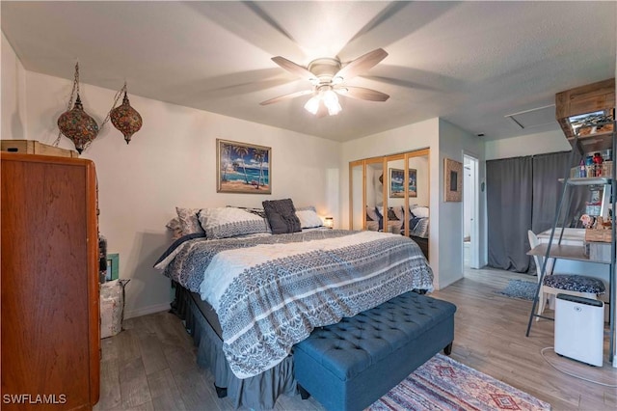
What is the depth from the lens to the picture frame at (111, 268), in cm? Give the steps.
Edges: (112, 253), (112, 280)
Real span across the line of sight ≈ 28.6 cm
Apparent span = 280 − 253 = 27 px
Focal length ≈ 250 px
Depth = focal length × real span ÷ apparent span = 250 × 28.6 ÷ 27 = 264.8 cm
